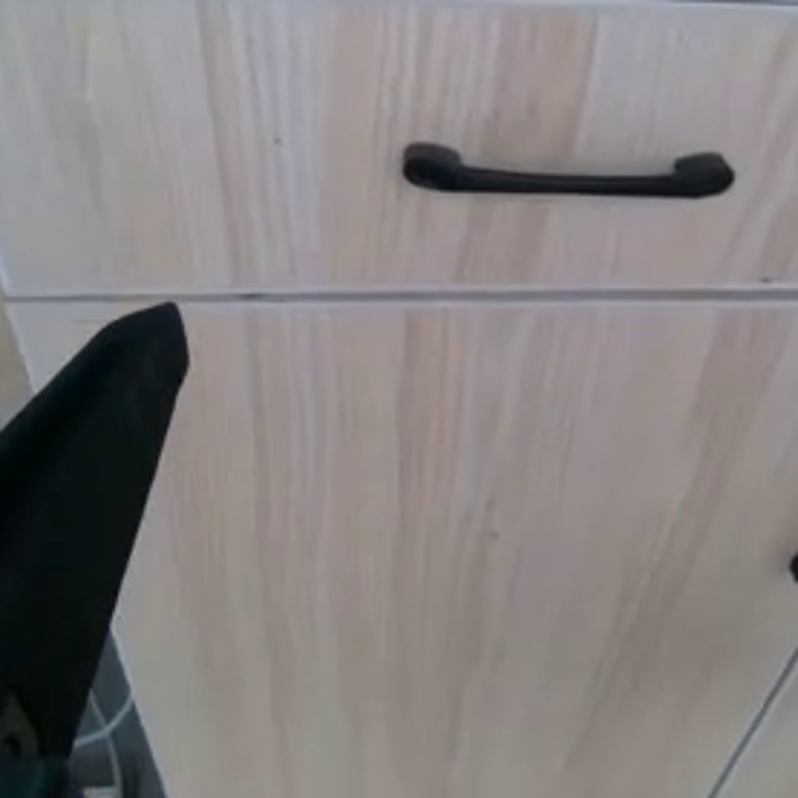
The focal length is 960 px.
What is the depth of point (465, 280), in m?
0.421
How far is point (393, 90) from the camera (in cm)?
35.8
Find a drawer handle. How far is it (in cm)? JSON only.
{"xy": [568, 177], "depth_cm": 37.5}
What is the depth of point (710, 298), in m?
0.443
